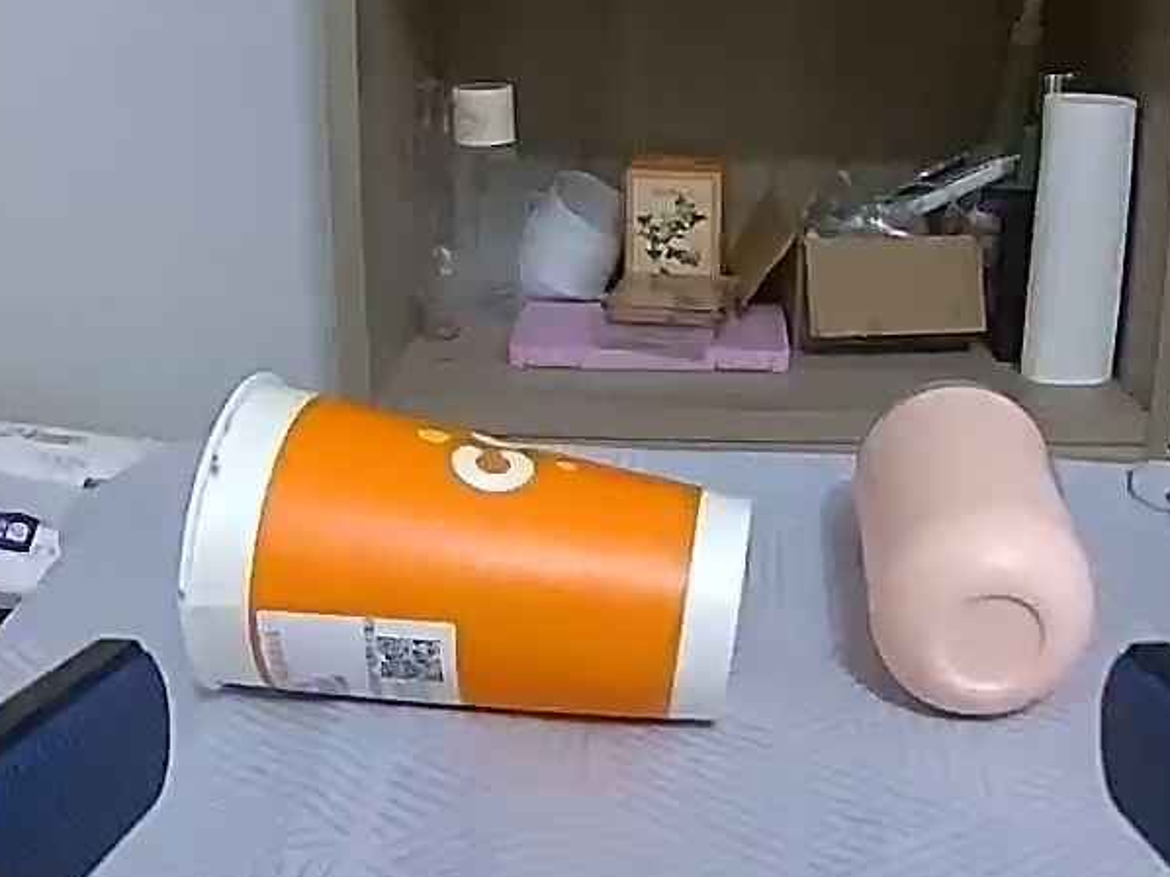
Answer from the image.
**Going to the orange paper cup after the pink tumbler, would the gripper head left or right?**
Left

**If the orange paper cup and the pink tumbler were packed in a box in reverse order from how the photo shows them, which side would the orange paper cup be on, right or left?**
Right

